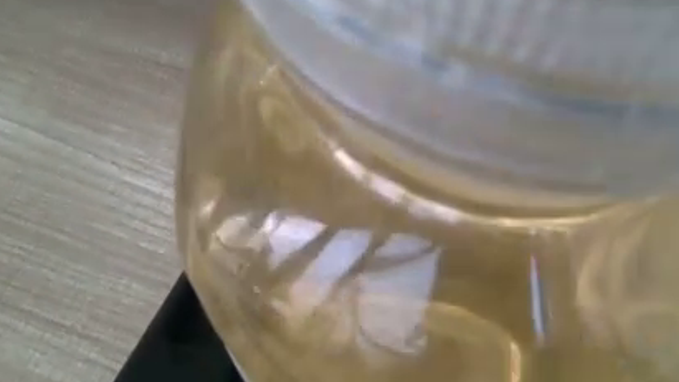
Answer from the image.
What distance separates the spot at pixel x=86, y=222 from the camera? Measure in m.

0.220

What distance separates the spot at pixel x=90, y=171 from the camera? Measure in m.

0.230

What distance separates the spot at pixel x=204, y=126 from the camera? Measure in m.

0.221

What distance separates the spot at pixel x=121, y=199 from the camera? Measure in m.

0.223

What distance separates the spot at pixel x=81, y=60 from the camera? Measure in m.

0.256

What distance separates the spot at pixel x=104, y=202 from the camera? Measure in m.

0.223

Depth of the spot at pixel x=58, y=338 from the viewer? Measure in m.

0.200

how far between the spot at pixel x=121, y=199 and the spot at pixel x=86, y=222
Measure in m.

0.016

